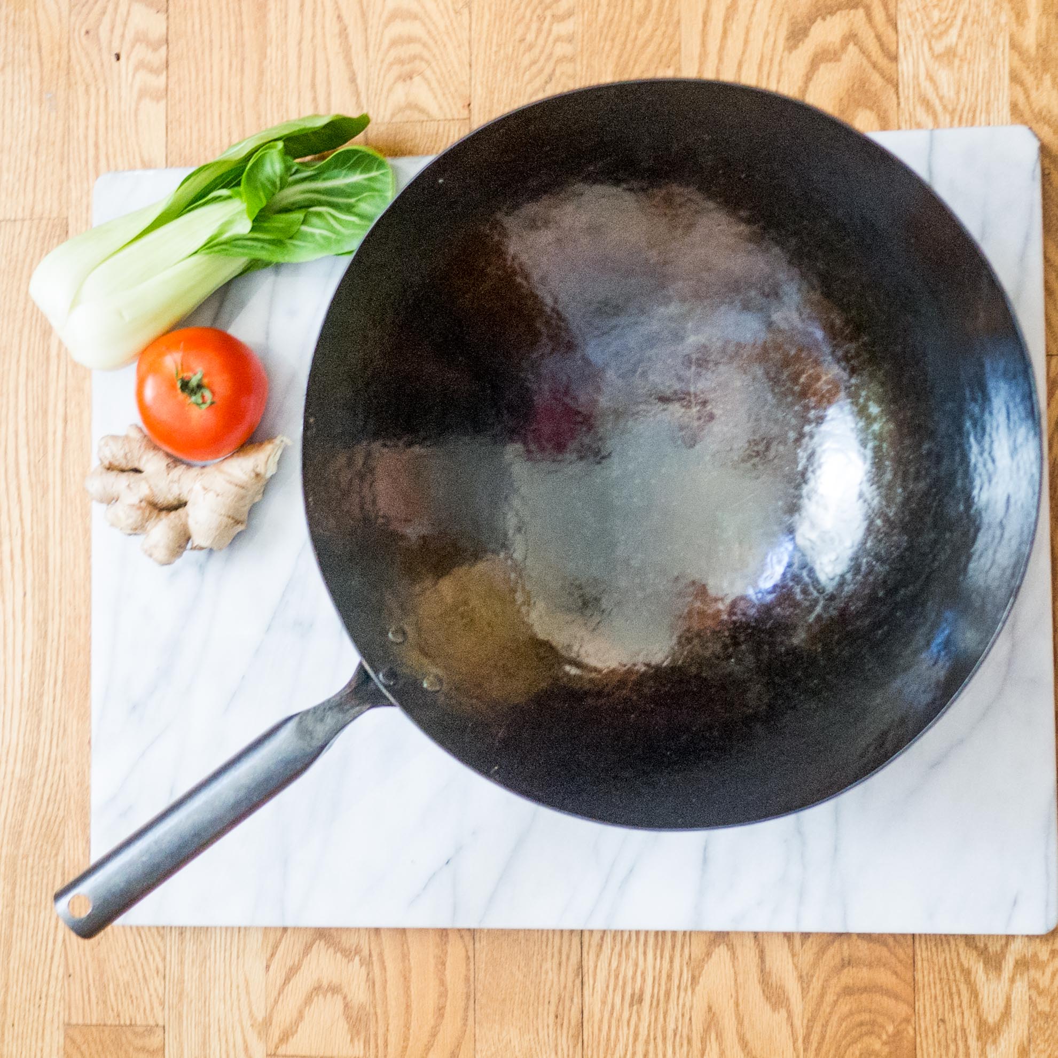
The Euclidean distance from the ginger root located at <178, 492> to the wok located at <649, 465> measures 0.245 metres.
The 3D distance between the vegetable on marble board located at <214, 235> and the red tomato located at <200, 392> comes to 0.087 metres.
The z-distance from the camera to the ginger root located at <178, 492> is 0.774 metres.
